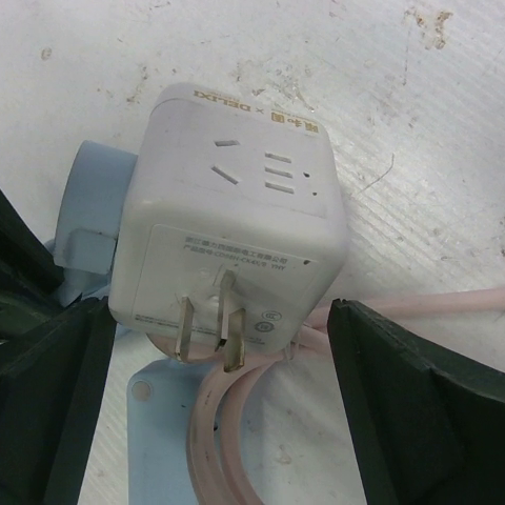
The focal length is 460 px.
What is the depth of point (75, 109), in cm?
23.2
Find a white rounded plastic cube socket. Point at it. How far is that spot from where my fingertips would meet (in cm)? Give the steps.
Where the fingertips would meet: pixel (219, 308), depth ≈ 14.9 cm
White rounded plastic cube socket: pixel (234, 205), depth ≈ 10.5 cm
Ahead = object depth − fingertip depth = 10.5 − 14.9 = -4.4 cm
Right of the fingertips ≈ 0.4 cm
Down from the fingertips ≈ -2.9 cm
Distance = √(ahead² + right² + down²) = √((-4.4)² + 0.4² + (-2.9)²) = 5.3 cm
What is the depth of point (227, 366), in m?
0.115
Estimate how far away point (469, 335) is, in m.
0.170
